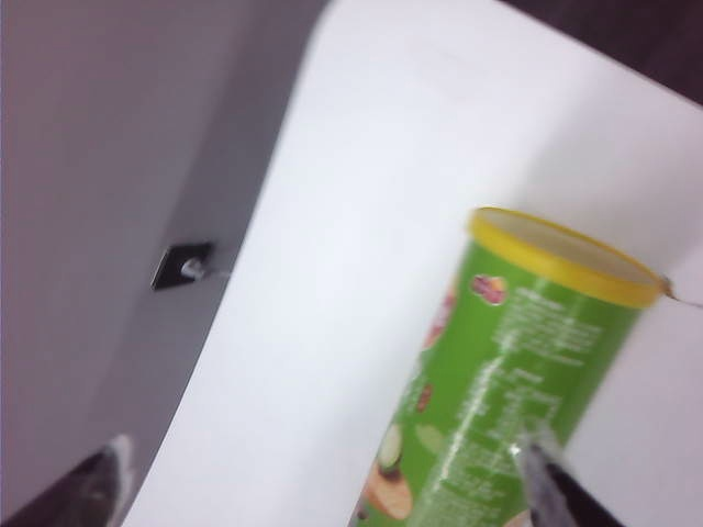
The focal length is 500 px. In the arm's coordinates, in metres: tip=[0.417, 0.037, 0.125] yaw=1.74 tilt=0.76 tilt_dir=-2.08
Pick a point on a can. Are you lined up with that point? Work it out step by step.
Can: at (540, 307)
Spot straight below the gripper: (497, 351)
Offset right in the picture ≈ 0.013 m
Offset up in the picture ≈ 0.016 m
Picture right, in the arm's axes = (cos(yaw), sin(yaw)) = (cos(1.74), sin(1.74)) = (-0.168, 0.986)
Picture up, in the arm's axes = (-sin(yaw), cos(yaw)) = (-0.986, -0.168)
Move = offset right × picture right + offset up × picture up = 0.013 × (-0.168, 0.986) + 0.016 × (-0.986, -0.168) = (-0.018, 0.010) m
Goal = tip + move = (0.417, 0.037) + (-0.018, 0.010) = (0.399, 0.047) m
Length of the move = √((-0.018)² + 0.010²) = 0.021 m
Lined up (within 0.02 m)? 0.021 ≥ 0.02, so no
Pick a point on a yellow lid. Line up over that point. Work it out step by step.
Yellow lid: at (547, 249)
Spot straight below the gripper: (497, 351)
Offset right in the picture ≈ 0.013 m
Offset up in the picture ≈ 0.035 m
Picture right, in the arm's axes = (cos(yaw), sin(yaw)) = (cos(1.74), sin(1.74)) = (-0.168, 0.986)
Picture up, in the arm's axes = (-sin(yaw), cos(yaw)) = (-0.986, -0.168)
Move = offset right × picture right + offset up × picture up = 0.013 × (-0.168, 0.986) + 0.035 × (-0.986, -0.168) = (-0.037, 0.007) m
Goal = tip + move = (0.417, 0.037) + (-0.037, 0.007) = (0.380, 0.044) m
Length of the move = √((-0.037)² + 0.007²) = 0.038 m
Lined up before moving (within 0.02 m)? 0.038 ≥ 0.02, so no
